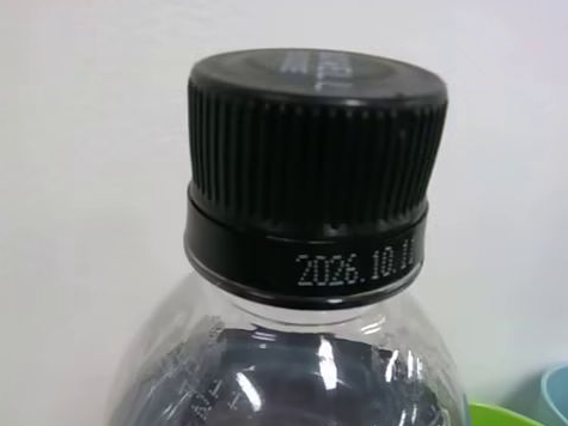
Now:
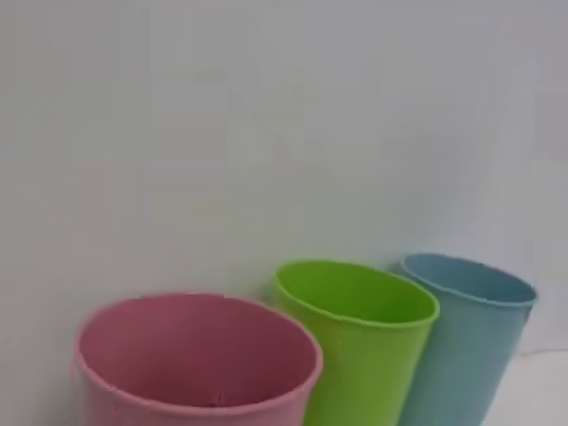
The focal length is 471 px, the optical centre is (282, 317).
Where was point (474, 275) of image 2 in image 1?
out of view
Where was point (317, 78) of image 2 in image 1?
[443, 164]
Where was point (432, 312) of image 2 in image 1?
out of view
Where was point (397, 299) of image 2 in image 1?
out of view
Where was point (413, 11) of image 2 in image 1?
out of view
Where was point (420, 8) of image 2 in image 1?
out of view
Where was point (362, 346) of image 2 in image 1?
out of view
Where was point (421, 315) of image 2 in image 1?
out of view
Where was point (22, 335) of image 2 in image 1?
out of view
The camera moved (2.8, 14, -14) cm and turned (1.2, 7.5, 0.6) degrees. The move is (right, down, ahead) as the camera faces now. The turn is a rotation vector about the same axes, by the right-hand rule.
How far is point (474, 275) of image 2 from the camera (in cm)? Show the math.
In image 1: out of view, so can't triangulate
Depth by eye ≈ 62.7 cm
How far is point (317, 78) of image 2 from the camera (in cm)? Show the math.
In image 1: (443, 164)
Lens distortion: small
Corrected for the turn = (443, 164) rotated by (-1.2, -7.5, -0.6) degrees = (374, 179)
Shift in y = 179 - 78 = 101 px
Pixels from centre = 179 - 317 = -138 px
Depth = (focal length × move down - pixels from centre × move ahead) / shift = (471 × 14 - (-138) × (-14)) / 101 = (6594 - 1932) / 101 = 4662 / 101 = 46.2 cm
